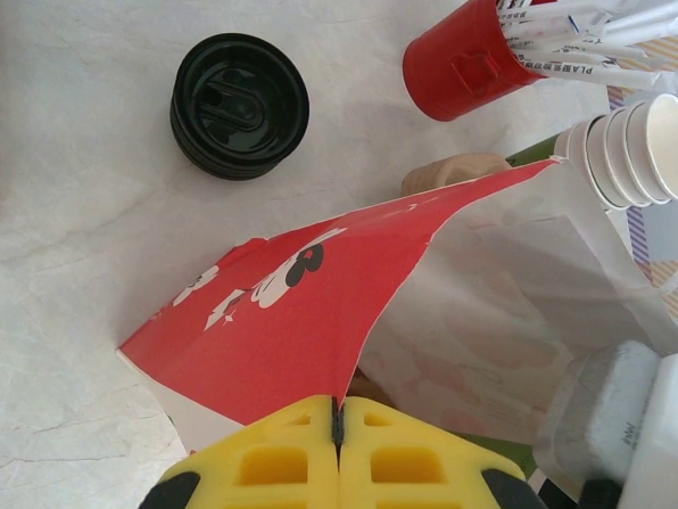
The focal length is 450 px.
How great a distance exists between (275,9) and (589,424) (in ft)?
1.270

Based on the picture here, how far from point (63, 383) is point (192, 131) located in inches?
6.98

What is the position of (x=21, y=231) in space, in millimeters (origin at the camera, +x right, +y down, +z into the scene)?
(-196, -14, 271)

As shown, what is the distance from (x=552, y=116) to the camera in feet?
1.881

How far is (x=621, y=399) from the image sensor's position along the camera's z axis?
108 mm

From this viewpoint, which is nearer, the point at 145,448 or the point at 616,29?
the point at 145,448

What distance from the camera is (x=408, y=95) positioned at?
1.470 ft

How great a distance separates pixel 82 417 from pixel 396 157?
33.1 centimetres

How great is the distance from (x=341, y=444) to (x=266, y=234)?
29.5 centimetres

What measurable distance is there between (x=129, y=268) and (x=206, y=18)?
7.98 inches

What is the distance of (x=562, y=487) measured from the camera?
0.365 ft

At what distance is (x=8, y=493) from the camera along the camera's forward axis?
0.840 ft

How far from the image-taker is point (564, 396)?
0.125 m

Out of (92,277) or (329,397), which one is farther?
(92,277)

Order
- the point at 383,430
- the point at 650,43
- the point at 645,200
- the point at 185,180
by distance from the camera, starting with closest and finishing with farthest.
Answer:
the point at 383,430, the point at 185,180, the point at 645,200, the point at 650,43

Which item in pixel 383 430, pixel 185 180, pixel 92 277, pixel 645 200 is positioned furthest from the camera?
pixel 645 200

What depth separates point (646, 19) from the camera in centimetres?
36.0

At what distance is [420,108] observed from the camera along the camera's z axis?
45.2 cm

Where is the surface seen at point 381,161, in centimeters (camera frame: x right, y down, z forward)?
(4.0, -8.8, 42.1)

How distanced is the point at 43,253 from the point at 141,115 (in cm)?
11.4

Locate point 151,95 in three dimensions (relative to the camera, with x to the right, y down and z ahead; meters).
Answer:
(-0.135, -0.115, 0.319)

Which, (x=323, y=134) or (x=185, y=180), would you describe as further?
(x=323, y=134)

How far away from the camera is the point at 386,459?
7.0 cm
